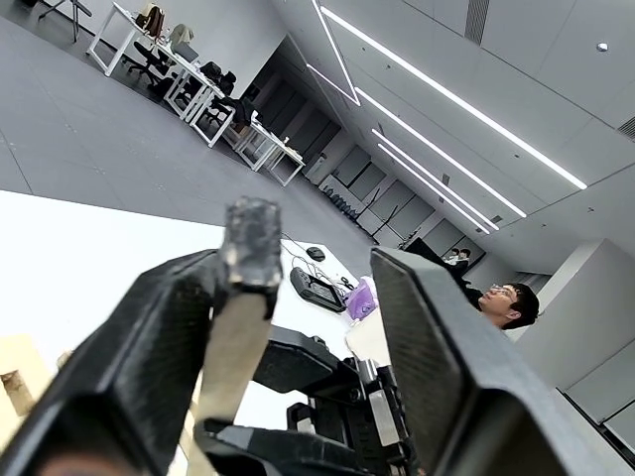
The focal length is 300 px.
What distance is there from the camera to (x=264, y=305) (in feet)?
0.218

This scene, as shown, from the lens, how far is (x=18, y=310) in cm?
27.5

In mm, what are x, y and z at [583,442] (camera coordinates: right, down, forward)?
(43, 31, 47)

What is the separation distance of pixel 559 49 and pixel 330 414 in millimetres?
2803

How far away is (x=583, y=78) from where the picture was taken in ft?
6.551

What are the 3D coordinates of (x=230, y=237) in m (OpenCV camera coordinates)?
(-0.018, -0.003, 0.067)

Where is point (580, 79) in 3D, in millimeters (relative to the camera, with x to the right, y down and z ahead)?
(1827, -1153, 2024)

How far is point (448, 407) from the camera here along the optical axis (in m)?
0.058

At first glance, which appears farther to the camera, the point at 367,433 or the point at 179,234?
the point at 179,234

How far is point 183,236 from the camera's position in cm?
57.1

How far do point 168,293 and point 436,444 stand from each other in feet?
0.214

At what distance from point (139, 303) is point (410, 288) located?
0.193 feet

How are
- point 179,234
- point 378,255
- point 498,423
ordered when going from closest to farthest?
point 498,423
point 378,255
point 179,234

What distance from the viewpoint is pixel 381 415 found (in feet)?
0.552

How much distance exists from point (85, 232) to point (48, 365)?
0.212m

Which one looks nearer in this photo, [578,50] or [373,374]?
[373,374]

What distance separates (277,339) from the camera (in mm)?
153

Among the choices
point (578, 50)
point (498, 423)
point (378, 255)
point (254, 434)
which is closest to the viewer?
point (498, 423)

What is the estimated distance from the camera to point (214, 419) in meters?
0.101

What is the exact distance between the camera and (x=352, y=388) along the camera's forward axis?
181 millimetres

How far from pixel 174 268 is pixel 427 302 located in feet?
0.191

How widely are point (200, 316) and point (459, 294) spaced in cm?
6.2

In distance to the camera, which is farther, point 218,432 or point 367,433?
point 367,433
